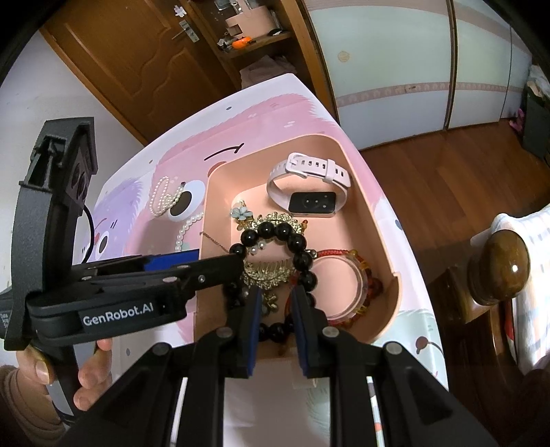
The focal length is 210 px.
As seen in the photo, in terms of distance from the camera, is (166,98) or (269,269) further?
(166,98)

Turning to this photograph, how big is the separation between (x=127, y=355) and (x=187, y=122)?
0.484 metres

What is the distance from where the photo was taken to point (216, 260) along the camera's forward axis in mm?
132

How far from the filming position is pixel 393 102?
0.750 metres

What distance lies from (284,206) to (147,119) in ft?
5.214

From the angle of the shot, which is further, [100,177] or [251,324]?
[100,177]

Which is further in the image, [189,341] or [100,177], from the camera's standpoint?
[100,177]

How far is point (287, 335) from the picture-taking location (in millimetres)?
142

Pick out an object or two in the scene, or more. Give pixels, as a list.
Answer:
- black bead bracelet (282, 232)

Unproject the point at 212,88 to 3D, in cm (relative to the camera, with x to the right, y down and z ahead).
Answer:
(-42.1, -99.3, 110.5)

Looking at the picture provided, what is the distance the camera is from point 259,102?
336mm

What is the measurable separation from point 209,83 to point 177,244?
53.31 inches

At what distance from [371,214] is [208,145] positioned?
0.302 m

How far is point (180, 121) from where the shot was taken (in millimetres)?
1262

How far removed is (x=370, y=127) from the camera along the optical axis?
0.887 metres

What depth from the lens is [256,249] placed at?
182 mm

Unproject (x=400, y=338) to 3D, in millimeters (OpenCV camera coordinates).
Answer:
(89, 72, 117)

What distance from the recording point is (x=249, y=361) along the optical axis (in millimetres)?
63
